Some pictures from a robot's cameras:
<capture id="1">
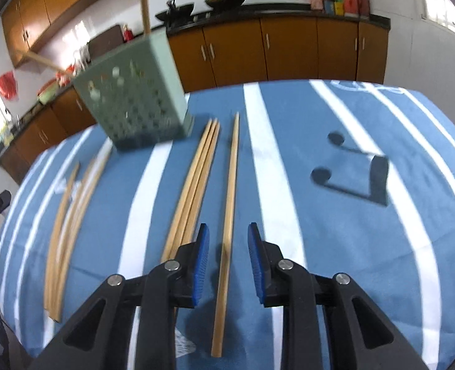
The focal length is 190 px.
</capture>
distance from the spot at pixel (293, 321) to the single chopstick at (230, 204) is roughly 12.0 centimeters
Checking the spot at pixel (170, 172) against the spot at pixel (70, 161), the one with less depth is the spot at pixel (170, 172).
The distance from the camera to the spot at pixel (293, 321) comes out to 4.8 centimeters.
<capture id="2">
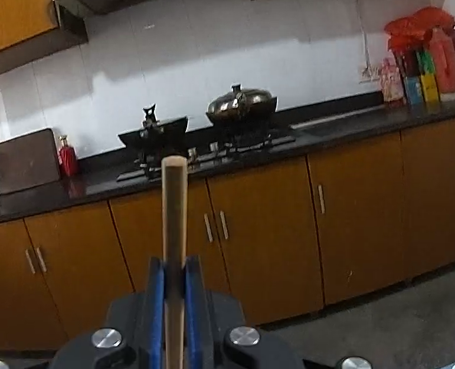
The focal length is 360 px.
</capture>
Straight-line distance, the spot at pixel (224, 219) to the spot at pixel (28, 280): 88.8 centimeters.
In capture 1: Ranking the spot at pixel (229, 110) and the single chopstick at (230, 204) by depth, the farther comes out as the spot at pixel (229, 110).
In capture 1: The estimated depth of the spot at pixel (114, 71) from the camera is 16.0 centimeters.
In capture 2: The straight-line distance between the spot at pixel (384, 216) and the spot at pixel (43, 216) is 138.0 centimeters.
